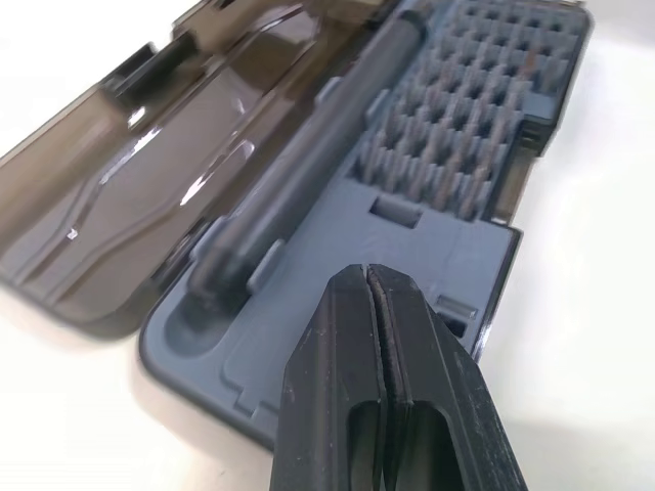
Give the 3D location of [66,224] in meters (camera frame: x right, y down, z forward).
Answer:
(-0.091, -0.008, 0.140)

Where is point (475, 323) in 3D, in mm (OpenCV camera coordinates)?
(36, 18, 97)

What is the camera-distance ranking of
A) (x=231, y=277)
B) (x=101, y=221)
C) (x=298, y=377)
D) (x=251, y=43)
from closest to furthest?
(x=298, y=377) → (x=231, y=277) → (x=101, y=221) → (x=251, y=43)

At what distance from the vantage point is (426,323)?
0.068 m

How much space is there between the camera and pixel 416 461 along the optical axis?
0.057 metres

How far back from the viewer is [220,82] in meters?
0.173

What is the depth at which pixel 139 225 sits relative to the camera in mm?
137

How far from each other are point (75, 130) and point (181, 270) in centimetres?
9.7

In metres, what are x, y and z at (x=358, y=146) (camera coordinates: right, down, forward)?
(0.010, -0.033, 0.131)

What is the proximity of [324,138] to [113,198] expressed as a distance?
8.0 centimetres

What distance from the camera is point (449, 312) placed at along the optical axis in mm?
99

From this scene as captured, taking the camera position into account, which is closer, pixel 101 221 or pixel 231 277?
pixel 231 277

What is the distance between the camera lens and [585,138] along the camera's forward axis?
14.1cm

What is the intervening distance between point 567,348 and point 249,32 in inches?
7.08

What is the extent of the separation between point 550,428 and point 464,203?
61 millimetres

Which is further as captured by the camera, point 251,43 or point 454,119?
point 251,43

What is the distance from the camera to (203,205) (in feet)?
0.453

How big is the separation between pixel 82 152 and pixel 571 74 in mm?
183

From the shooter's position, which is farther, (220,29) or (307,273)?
(220,29)

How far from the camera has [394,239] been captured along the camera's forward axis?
0.112 m

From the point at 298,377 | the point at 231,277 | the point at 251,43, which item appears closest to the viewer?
the point at 298,377

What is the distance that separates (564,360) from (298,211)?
0.266ft

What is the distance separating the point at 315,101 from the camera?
14.1 cm
